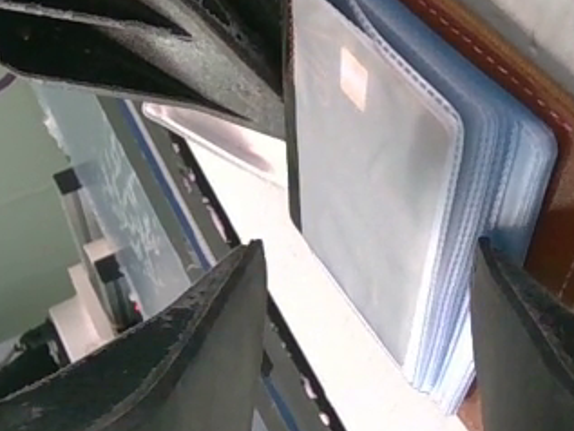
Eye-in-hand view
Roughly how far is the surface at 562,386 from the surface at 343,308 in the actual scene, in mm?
179 mm
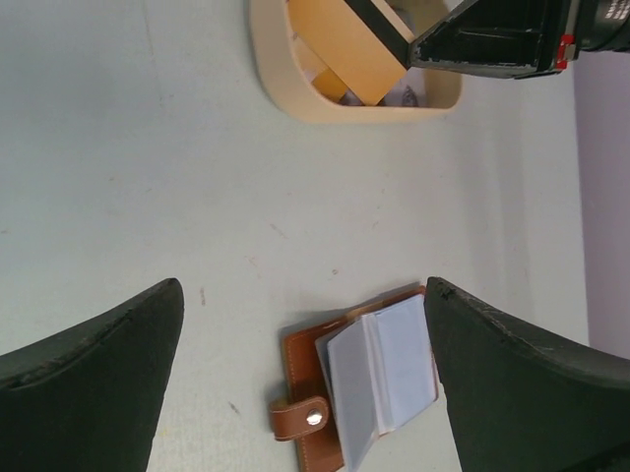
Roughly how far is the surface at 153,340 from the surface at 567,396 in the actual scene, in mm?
100 mm
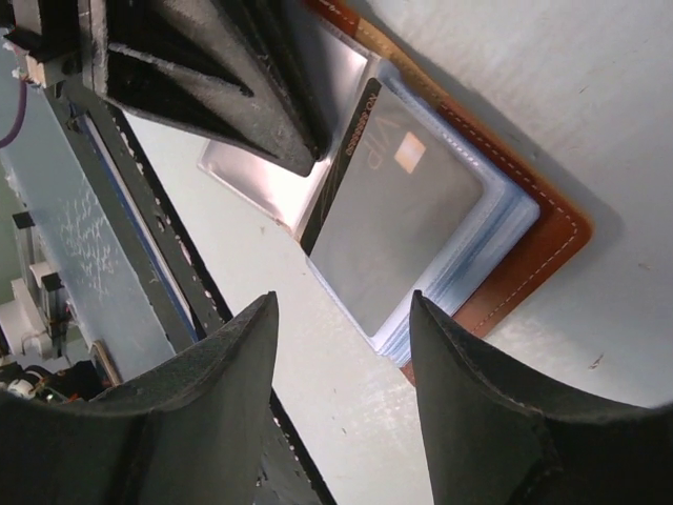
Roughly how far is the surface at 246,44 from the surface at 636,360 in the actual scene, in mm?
151 mm
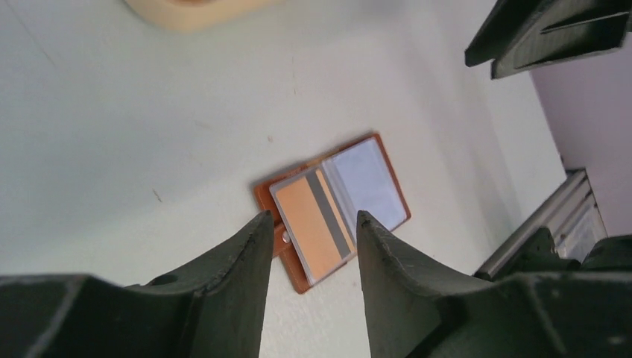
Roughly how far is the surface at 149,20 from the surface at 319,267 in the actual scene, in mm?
240 mm
